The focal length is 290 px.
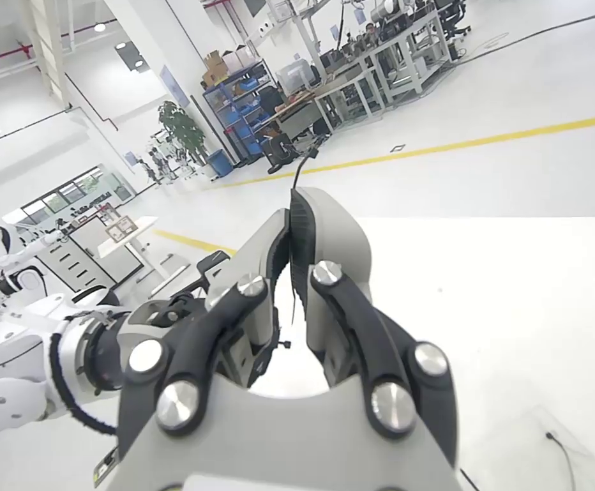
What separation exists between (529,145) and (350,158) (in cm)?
166.5

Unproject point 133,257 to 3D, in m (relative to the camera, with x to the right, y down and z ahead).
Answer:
(-1.993, 0.118, 3.431)

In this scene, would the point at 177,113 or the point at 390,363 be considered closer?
the point at 390,363

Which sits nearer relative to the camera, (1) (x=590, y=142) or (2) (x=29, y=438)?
(1) (x=590, y=142)

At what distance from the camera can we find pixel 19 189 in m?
5.32

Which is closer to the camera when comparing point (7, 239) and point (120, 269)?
point (7, 239)

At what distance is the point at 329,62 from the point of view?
4047mm

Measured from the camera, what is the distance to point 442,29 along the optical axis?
3.85 metres

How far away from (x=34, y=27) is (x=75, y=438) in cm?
737.0

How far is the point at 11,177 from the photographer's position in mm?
5246

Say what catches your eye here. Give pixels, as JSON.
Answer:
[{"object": "black zip tie", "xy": [297, 175]}]

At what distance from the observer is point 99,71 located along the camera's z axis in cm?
566.7

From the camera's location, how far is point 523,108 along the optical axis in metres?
2.10

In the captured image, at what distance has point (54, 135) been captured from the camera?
563.7cm

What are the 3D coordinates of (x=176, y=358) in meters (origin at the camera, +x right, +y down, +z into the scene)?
(-0.028, 0.025, 0.070)

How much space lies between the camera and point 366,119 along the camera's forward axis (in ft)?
12.91

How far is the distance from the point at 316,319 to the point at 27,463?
2.65 m

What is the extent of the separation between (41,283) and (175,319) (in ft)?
10.45
